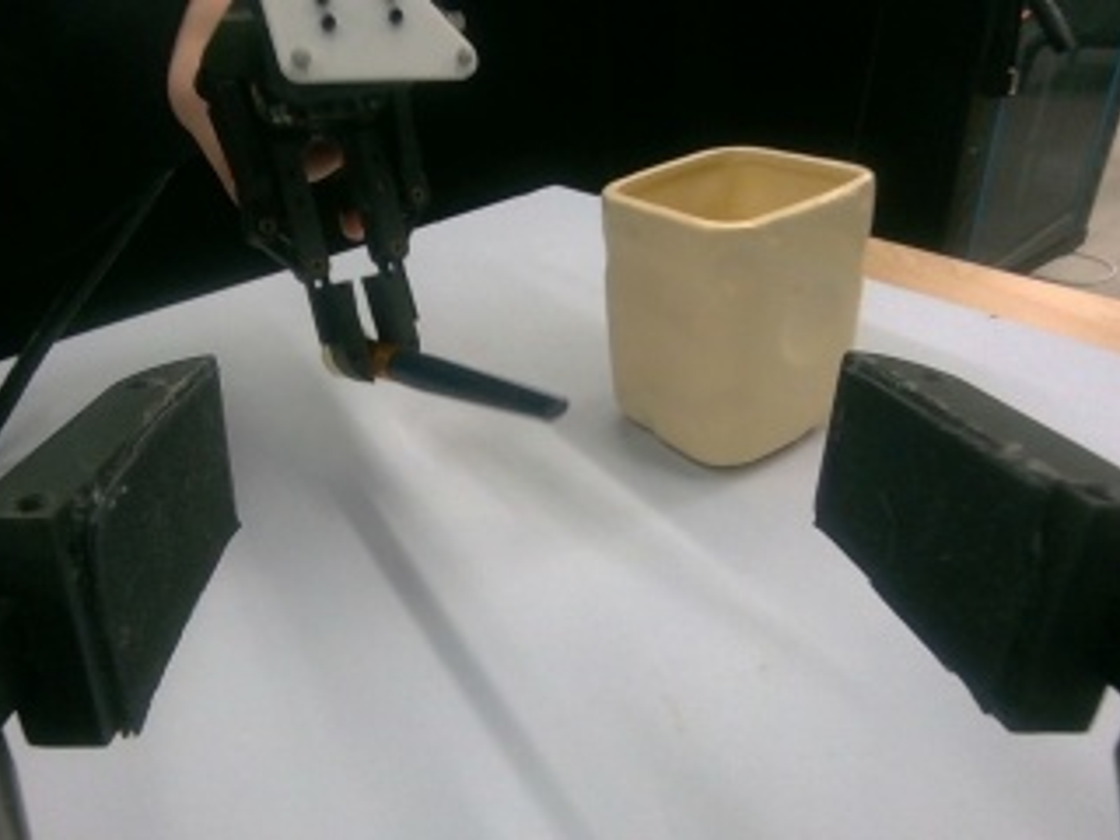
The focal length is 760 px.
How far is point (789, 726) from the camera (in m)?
0.220
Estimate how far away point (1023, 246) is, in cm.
176.3
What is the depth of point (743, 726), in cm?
22.2
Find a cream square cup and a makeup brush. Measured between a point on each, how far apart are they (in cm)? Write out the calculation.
Cream square cup: pixel (736, 295), depth ≈ 27.3 cm
Makeup brush: pixel (456, 383), depth ≈ 26.5 cm
Offset in the image plane ≈ 10.5 cm
Depth offset = 27.3 - 26.5 = 0.8 cm
Total distance = sqrt(offset in the image plane^2 + depth offset^2) = sqrt(10.5^2 + 0.8^2) = 10.5 cm
